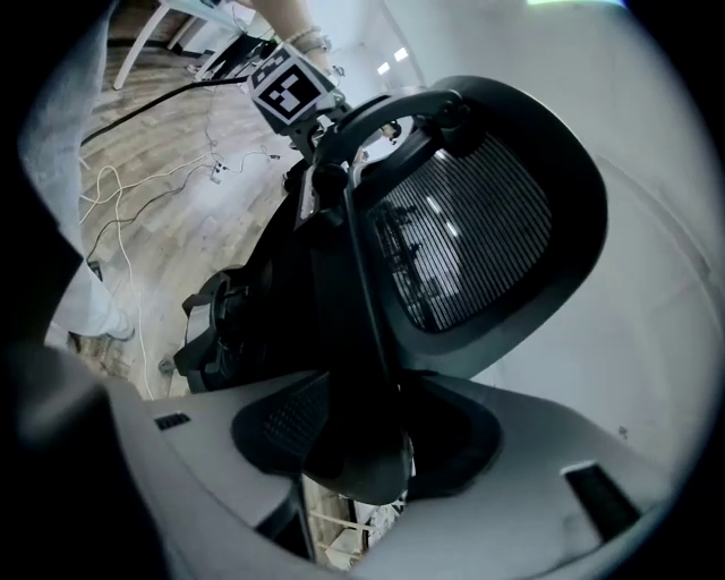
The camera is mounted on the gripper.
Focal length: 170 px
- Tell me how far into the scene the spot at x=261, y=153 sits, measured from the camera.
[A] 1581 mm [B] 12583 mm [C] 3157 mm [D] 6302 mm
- A
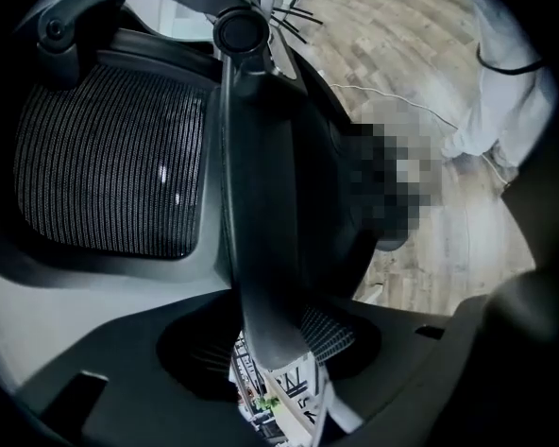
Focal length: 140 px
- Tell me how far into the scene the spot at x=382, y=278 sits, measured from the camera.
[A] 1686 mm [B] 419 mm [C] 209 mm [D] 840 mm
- D
